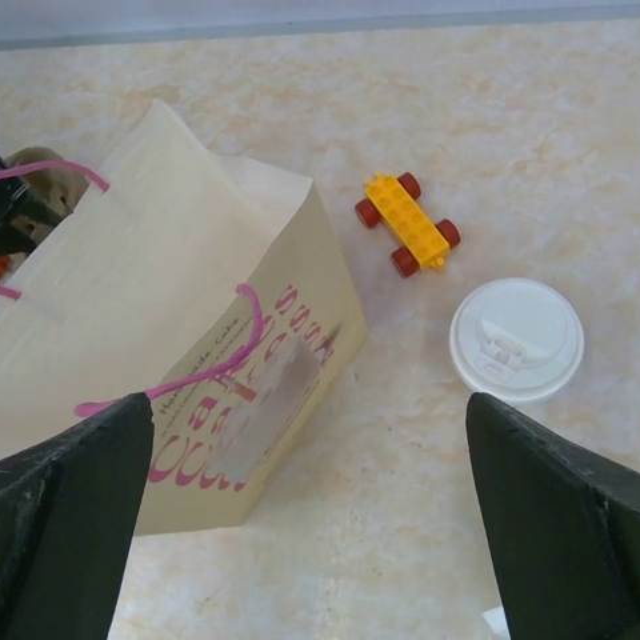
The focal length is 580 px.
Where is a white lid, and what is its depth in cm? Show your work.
Pixel: (514, 327)
Edges: (454, 316), (578, 363)
Size in the image = √((578 − 454)² + (363 − 316)²) = 133 px
Real size ≈ 8.7 cm
Distance from the camera = focal length × real size ÷ size in the image = 580 × 8.7 ÷ 133 = 37.9 cm
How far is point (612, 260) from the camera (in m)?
0.513
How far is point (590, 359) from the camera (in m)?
0.490
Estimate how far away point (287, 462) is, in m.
0.515
